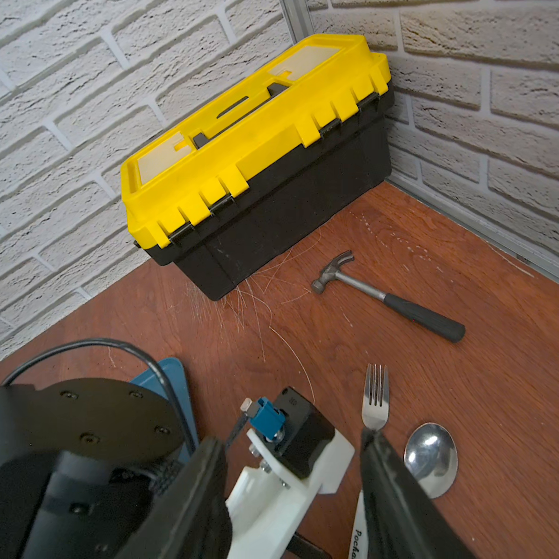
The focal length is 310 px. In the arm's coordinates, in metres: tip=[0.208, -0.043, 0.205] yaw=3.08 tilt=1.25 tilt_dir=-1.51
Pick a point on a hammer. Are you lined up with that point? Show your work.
Hammer: at (448, 329)
Where the gripper would land if lowered vertically: (396, 538)
Error right in the picture ≈ 0.081 m
Error up in the picture ≈ 0.139 m
Picture right, in the arm's axes = (cos(yaw), sin(yaw)) = (cos(3.08), sin(3.08)) = (-0.998, 0.062)
Picture up, in the arm's axes = (-sin(yaw), cos(yaw)) = (-0.062, -0.998)
Move = error right × picture right + error up × picture up = 0.081 × (-0.998, 0.062) + 0.139 × (-0.062, -0.998) = (-0.089, -0.134) m
New position = tip + move = (0.208, -0.043) + (-0.089, -0.134) = (0.119, -0.177) m
Length of the move = √((-0.089)² + (-0.134)²) = 0.161 m
Lined up (within 0.02 m)? 0.161 ≥ 0.02, so no
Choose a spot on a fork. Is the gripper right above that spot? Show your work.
Fork: at (374, 412)
Where the gripper would land if lowered vertically: (396, 538)
Error right in the picture ≈ 0.000 m
Error up in the picture ≈ 0.083 m
Picture right, in the arm's axes = (cos(yaw), sin(yaw)) = (cos(3.08), sin(3.08)) = (-0.998, 0.062)
Picture up, in the arm's axes = (-sin(yaw), cos(yaw)) = (-0.062, -0.998)
Move = error right × picture right + error up × picture up = 0.000 × (-0.998, 0.062) + 0.083 × (-0.062, -0.998) = (-0.005, -0.083) m
New position = tip + move = (0.208, -0.043) + (-0.005, -0.083) = (0.203, -0.126) m
Length of the move = √((-0.005)² + (-0.083)²) = 0.083 m
Lined up (within 0.02 m)? 0.083 ≥ 0.02, so no
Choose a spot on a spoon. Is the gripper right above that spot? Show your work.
Spoon: at (430, 453)
Where the gripper would land if lowered vertically: (396, 538)
Error right in the picture ≈ 0.038 m
Error up in the picture ≈ 0.048 m
Picture right, in the arm's axes = (cos(yaw), sin(yaw)) = (cos(3.08), sin(3.08)) = (-0.998, 0.062)
Picture up, in the arm's axes = (-sin(yaw), cos(yaw)) = (-0.062, -0.998)
Move = error right × picture right + error up × picture up = 0.038 × (-0.998, 0.062) + 0.048 × (-0.062, -0.998) = (-0.041, -0.046) m
New position = tip + move = (0.208, -0.043) + (-0.041, -0.046) = (0.167, -0.089) m
Length of the move = √((-0.041)² + (-0.046)²) = 0.062 m
Lined up (within 0.02 m)? 0.062 ≥ 0.02, so no
